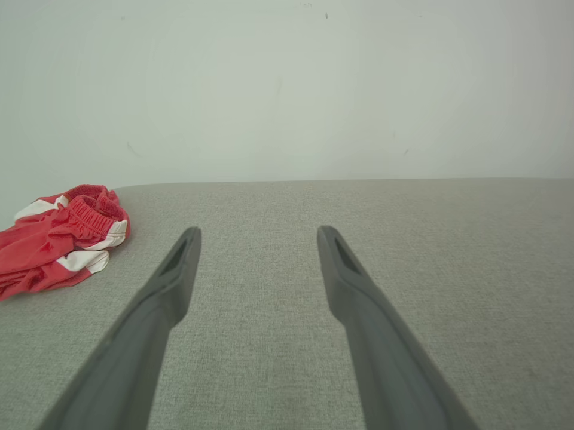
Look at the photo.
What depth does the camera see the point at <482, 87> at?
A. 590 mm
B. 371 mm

A. 590 mm

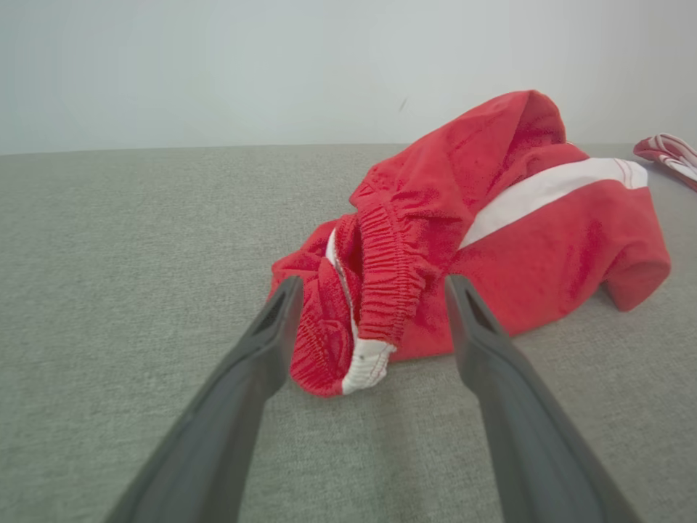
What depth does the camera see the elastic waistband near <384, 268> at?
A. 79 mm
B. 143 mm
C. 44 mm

B. 143 mm

